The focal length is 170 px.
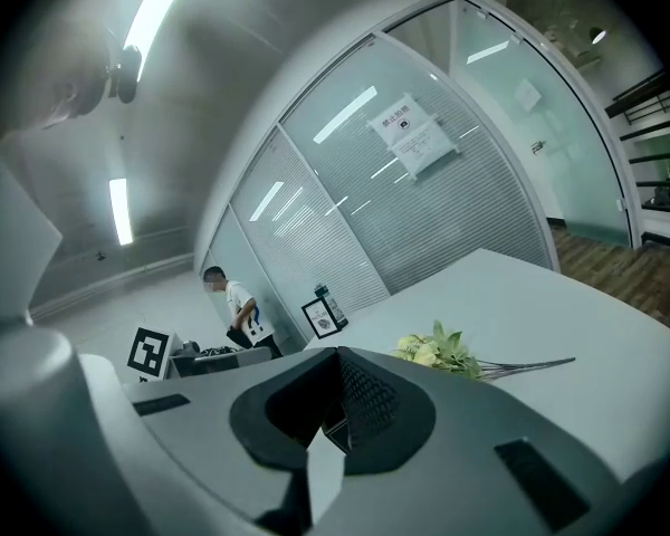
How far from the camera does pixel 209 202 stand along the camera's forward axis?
6.638 feet

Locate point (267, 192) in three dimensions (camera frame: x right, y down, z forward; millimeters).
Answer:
(-643, -713, 1462)

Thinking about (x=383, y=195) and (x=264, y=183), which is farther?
(x=264, y=183)

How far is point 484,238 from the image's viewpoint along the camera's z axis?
77.4 centimetres

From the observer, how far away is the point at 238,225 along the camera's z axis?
1809mm

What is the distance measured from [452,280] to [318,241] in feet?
3.229

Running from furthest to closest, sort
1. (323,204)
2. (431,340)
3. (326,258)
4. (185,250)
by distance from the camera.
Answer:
1. (185,250)
2. (326,258)
3. (323,204)
4. (431,340)

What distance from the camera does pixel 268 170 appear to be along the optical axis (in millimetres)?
1386

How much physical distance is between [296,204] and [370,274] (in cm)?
81.8

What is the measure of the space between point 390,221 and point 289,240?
884mm

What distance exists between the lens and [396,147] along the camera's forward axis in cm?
85.3

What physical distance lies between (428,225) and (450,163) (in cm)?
38.5

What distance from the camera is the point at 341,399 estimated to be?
0.096 m

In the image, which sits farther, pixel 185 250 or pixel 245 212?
pixel 185 250

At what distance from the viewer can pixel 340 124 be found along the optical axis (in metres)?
0.963

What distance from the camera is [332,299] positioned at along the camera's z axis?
34.35 inches

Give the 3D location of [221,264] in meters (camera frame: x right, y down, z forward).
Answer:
(-1.736, -0.054, 2.318)

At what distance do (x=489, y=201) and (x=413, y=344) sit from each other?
95.4cm

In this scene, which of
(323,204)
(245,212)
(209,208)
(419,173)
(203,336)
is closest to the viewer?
(419,173)

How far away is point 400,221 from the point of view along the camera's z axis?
993 mm

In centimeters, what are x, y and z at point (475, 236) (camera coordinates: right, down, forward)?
(81.0, -18.2, 79.8)

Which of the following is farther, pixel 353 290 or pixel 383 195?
pixel 353 290

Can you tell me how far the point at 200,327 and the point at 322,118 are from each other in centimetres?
377.1
